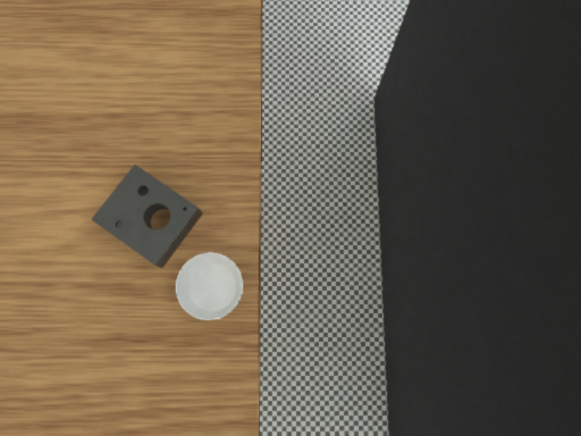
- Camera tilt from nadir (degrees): 12
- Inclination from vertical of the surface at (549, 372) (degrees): 0
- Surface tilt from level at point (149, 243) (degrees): 0
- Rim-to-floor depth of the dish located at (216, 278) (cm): 2.9
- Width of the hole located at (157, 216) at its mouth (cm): 4.0
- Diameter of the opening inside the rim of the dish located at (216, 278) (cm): 9.4
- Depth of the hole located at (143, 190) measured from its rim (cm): 1.4
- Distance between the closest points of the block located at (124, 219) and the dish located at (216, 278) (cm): 3.2
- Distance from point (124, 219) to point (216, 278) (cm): 16.1
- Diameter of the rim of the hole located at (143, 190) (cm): 1.6
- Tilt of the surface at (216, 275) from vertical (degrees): 90
